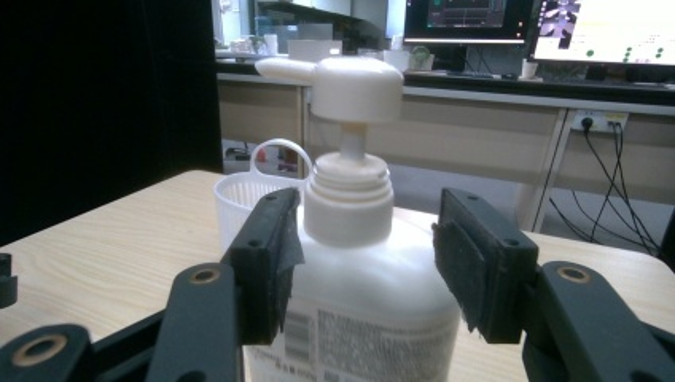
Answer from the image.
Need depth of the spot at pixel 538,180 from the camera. Around 1.54 m.
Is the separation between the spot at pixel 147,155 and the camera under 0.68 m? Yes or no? No.
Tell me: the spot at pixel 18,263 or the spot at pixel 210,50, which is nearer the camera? The spot at pixel 18,263.
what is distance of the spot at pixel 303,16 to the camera Around 4.51 m.
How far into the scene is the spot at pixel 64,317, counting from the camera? Around 0.34 m.
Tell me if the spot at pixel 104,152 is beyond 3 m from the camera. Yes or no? No.
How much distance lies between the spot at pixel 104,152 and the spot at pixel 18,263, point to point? Around 1.17 m.
